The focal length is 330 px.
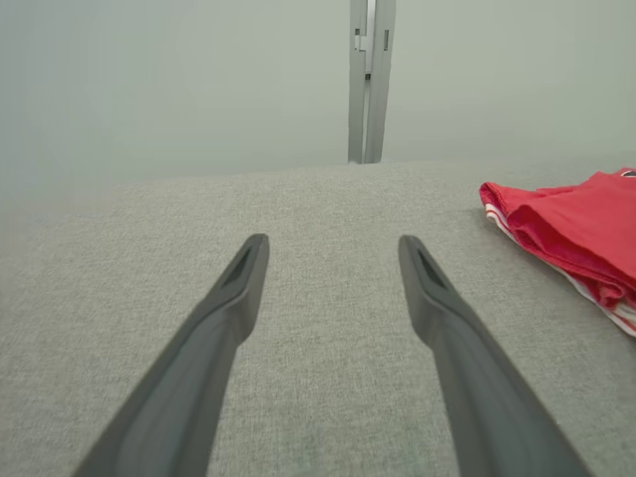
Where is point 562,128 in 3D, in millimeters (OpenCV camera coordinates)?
(577, -259, 729)

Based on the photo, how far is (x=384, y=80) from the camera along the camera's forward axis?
636 millimetres

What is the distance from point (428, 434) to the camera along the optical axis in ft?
0.517

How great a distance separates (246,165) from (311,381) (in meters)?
0.615

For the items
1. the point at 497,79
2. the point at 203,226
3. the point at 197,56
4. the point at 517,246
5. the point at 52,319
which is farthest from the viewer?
the point at 497,79

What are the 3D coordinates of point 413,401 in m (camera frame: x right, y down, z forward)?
(0.050, 0.085, 0.169)

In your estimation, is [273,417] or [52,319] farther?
[52,319]

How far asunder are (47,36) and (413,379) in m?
0.780

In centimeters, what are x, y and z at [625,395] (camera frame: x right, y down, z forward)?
(16.6, 8.5, 16.6)

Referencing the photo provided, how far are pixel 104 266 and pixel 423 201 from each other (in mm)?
291

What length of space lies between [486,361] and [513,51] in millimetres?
773

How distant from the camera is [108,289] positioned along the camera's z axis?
0.240 meters

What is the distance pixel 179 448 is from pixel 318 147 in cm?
70.5

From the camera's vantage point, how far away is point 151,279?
0.812 feet

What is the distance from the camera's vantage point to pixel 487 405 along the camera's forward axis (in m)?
0.061

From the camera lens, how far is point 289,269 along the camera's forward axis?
0.248m

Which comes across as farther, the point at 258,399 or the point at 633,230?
the point at 633,230

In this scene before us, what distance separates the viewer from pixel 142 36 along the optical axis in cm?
56.1

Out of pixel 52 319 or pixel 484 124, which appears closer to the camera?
pixel 52 319

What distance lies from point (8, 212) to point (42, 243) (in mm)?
117

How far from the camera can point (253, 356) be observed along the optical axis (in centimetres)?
19.2

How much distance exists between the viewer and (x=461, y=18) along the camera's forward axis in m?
0.577

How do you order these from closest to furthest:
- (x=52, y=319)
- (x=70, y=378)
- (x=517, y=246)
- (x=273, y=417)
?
(x=273, y=417) → (x=70, y=378) → (x=52, y=319) → (x=517, y=246)
